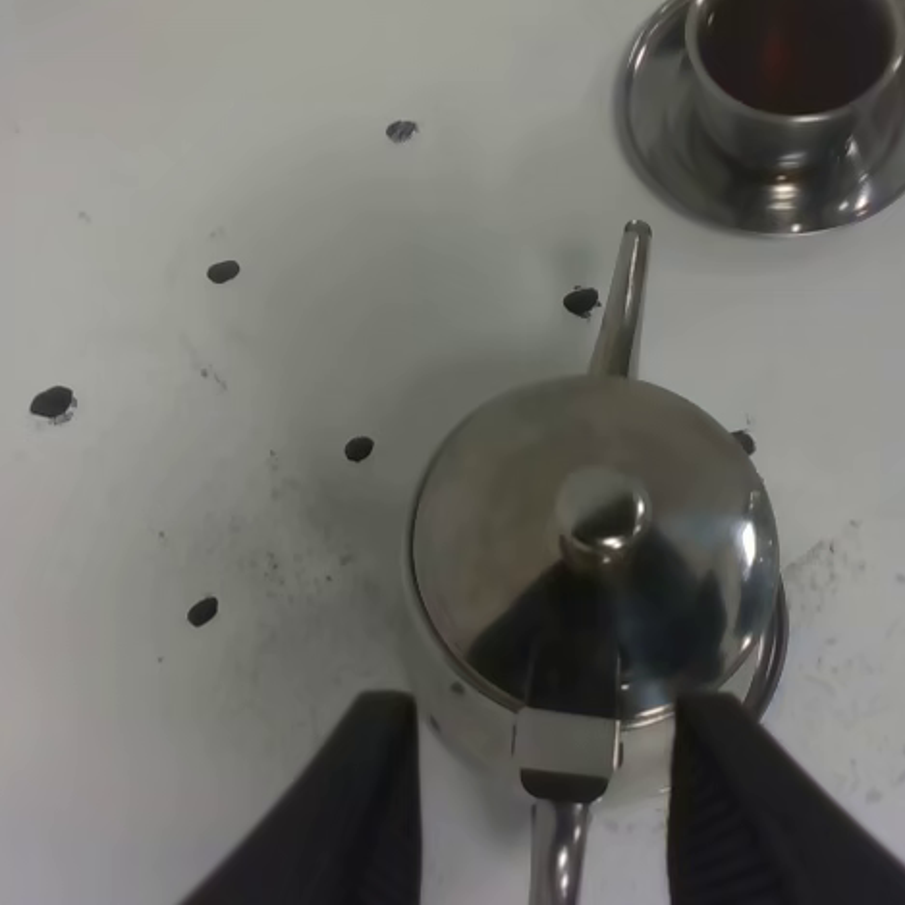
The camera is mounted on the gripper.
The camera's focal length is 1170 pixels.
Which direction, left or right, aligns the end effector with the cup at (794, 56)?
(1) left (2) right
(2) right

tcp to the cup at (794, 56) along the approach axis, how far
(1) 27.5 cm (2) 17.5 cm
(1) 27.5 cm

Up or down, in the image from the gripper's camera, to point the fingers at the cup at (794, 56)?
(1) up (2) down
(1) up

